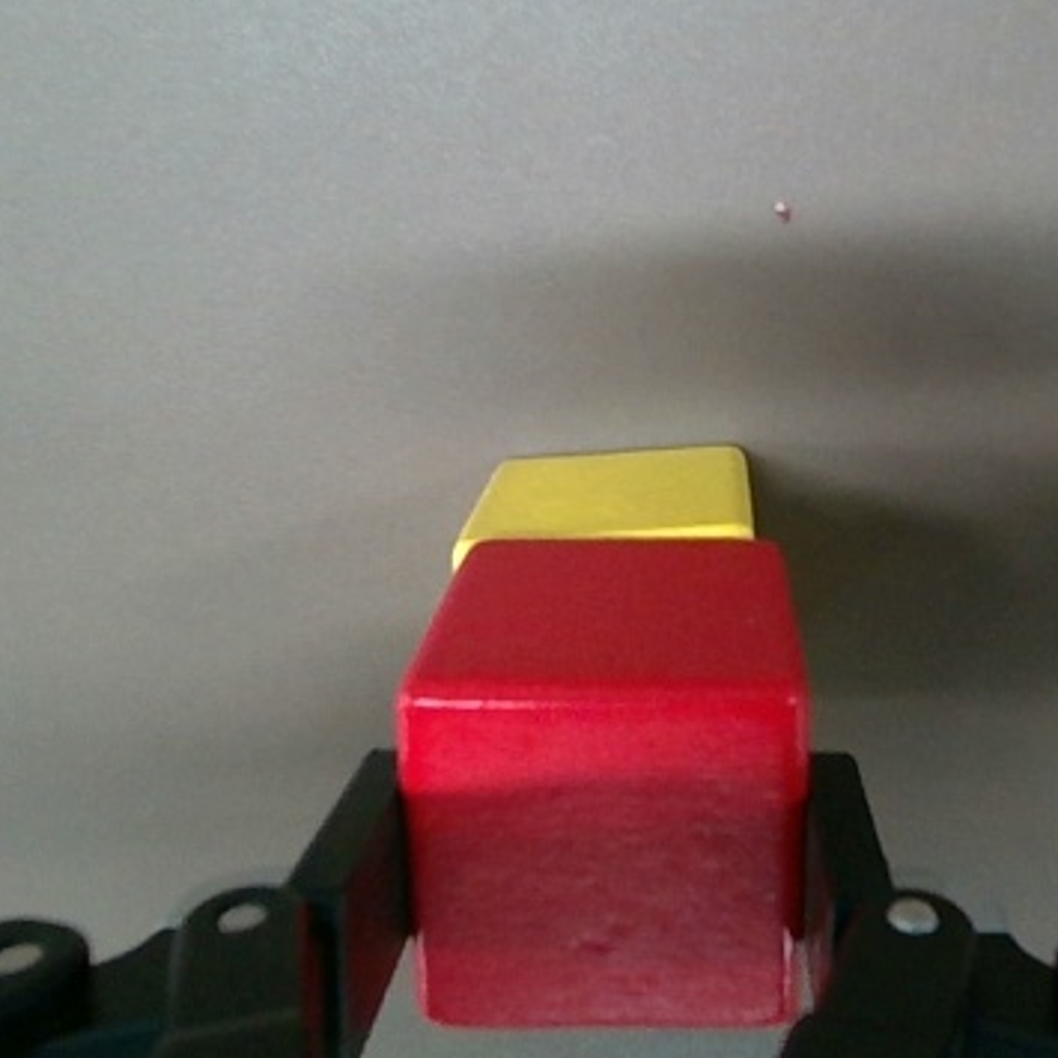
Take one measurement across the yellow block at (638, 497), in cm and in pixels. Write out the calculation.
Actual size ≈ 5.1 cm
Endpoints: (469, 516), (750, 485)
Size in pixels = √((750 - 469)² + (516 - 485)²) = 283 px
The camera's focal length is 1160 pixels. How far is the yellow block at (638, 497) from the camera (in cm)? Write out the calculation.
Distance from the camera = focal length · actual size / size in pixels = 1160 · 5.1 / 283 = 20.9 cm
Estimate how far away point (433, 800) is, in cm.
14.2
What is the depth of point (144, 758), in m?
0.25
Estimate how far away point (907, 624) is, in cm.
23.9
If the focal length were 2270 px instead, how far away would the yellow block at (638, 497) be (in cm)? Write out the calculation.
Distance from the camera = focal length · actual size / size in pixels = 2270 · 5.1 / 283 = 40.9 cm
